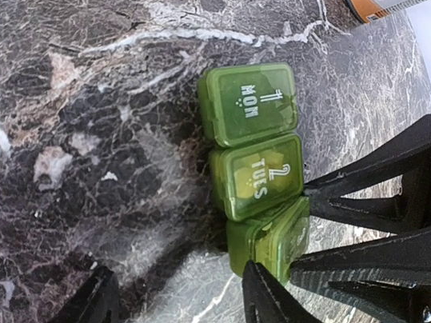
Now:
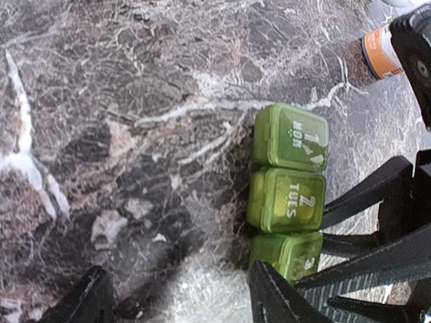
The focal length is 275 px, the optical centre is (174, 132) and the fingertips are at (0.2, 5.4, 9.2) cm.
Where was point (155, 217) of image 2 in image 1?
[103, 153]
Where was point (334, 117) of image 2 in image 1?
[312, 53]
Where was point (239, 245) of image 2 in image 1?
[205, 185]
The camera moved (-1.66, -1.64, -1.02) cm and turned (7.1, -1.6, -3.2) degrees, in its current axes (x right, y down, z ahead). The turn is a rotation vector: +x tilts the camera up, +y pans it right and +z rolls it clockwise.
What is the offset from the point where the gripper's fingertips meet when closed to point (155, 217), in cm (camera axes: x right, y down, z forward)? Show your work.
Same point in image 1: (103, 153)
Lens distortion: small
Corrected for the turn = (103, 153) rotated by (-7.1, 1.6, 3.2) degrees = (108, 184)
Parallax in x = 108 - 155 = -47 px
Pixels from centre = 108 - 174 = -66 px
Depth = (focal length * move right - pixels from centre * move ahead) / parallax = (275 * (-1.66) - (-66) * (-1.02)) / (-47) = (-456.5 - 67.32) / (-47) = -523.82 / (-47) = 11.1 cm
Right of the camera = (x - centre x) * depth / focal length = (155 - 174) * 11.1 / 275 = -0.8 cm
Down from the camera = (y - centre y) * depth / focal length = (217 - 132) * 11.1 / 275 = 3.4 cm
From the fingertips = (right, down, depth) - fingertips = (-0.8, 3.4, 11.1) - (0.2, 5.4, 9.2) = (-1.0, -2.0, 1.9) cm
If I closed now, would that point be between the fingertips? no
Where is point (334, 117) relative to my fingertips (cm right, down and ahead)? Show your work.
Same point in image 1: (312, 53)
Lens distortion: too large to triangulate
Depth by eye ~ 18.1 cm
Right of the camera ~ 11.9 cm
Down from the camera ~ -1.2 cm
From the fingertips = (right, down, depth) - fingertips = (11.9, -1.2, 18.1) - (0.2, 5.4, 9.2) = (11.7, -6.6, 8.9) cm
If I closed now, would that point be between the fingertips? no
